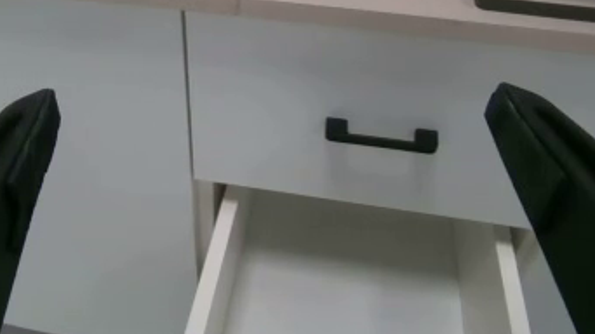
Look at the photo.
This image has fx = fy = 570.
In camera coordinates, the open drawer at (x=359, y=282) has a depth of seventy-six centimetres.
Between the point at (x=37, y=287) and the black handle at (x=381, y=138), the more distant from the lens is the point at (x=37, y=287).
Straight-line distance, the open drawer at (x=359, y=282) to the point at (x=574, y=63): thirty-nine centimetres.
The distance between the lens and the point at (x=235, y=82) is fifty-three centimetres.
